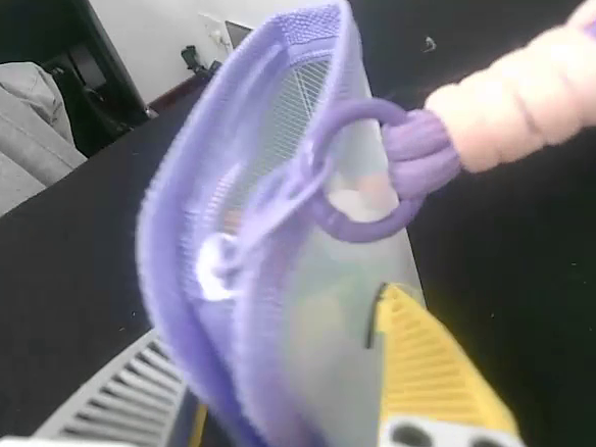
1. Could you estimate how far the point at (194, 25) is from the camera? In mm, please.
about 1616 millimeters
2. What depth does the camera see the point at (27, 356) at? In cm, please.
about 36.9 centimeters
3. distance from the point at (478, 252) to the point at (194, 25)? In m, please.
about 1.555 meters
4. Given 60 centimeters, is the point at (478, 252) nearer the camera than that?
yep
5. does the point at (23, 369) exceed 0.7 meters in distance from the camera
nope
